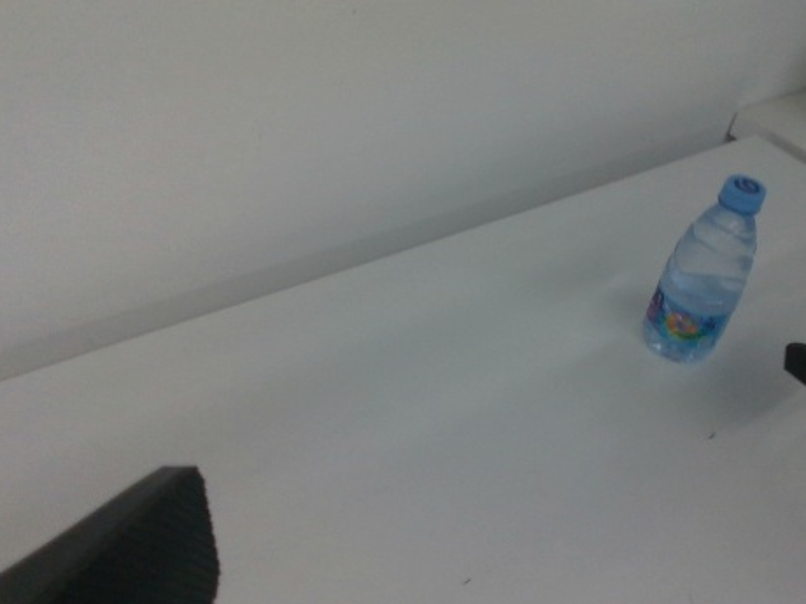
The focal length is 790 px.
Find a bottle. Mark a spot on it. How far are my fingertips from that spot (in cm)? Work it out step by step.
Where the fingertips would meet: pixel (516, 521), depth ≈ 11.9 cm
Bottle: pixel (701, 273), depth ≈ 61.0 cm
Ahead = object depth − fingertip depth = 61.0 − 11.9 = 49.1 cm
Right of the fingertips ≈ 15.9 cm
Down from the fingertips ≈ -6.3 cm
Distance = √(ahead² + right² + down²) = √(49.1² + 15.9² + (-6.3)²) = 52.0 cm
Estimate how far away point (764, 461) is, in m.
0.606
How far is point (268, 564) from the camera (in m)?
0.501
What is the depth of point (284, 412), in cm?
59.2
